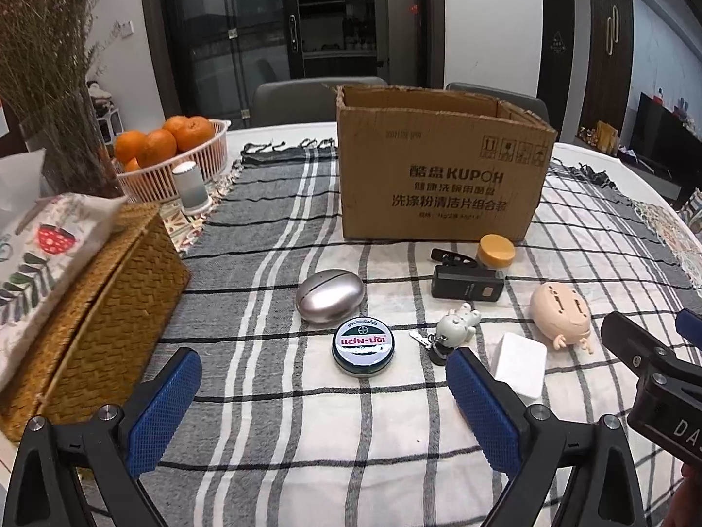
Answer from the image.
100 mm of clearance, enough for the round balm tin? -> yes
Let me check the distance from the cardboard box @ 430,163 to the yellow-lidded jar @ 495,253. (Unit: mm) -> 106 mm
Estimate the real-world distance between the round balm tin @ 363,343 and the white figurine keychain @ 457,326. (Unit: mm) -> I get 74 mm.
Along the viewing direction, how far away is the round balm tin in mm? -> It's about 220 mm away.
How far into the scene is the cardboard box, counting from the camera in mm? -> 257 mm from the camera.
Which sits closer to the camera, the white figurine keychain @ 457,326 or the yellow-lidded jar, in this frame? -> The white figurine keychain, it seems.
